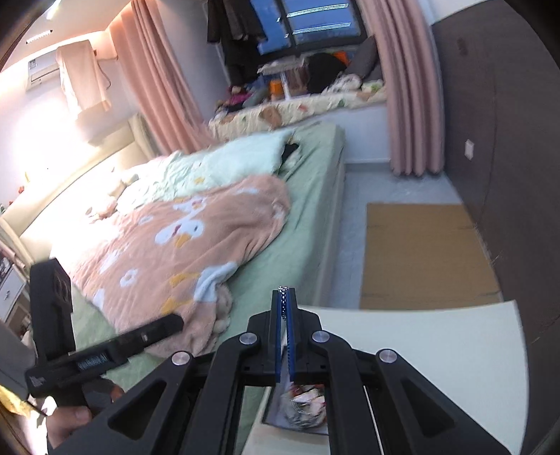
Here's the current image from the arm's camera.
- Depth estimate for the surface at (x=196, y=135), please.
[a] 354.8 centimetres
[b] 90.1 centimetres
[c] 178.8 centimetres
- c
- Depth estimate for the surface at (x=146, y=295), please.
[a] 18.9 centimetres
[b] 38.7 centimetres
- b
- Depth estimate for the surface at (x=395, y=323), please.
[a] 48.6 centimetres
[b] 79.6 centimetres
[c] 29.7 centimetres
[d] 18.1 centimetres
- c
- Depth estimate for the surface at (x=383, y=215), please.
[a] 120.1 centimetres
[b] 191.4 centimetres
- a
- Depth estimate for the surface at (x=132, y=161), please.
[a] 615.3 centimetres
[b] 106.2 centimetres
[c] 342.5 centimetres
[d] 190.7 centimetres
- d
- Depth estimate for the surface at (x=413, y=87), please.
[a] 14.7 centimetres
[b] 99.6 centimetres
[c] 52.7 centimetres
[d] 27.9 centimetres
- b
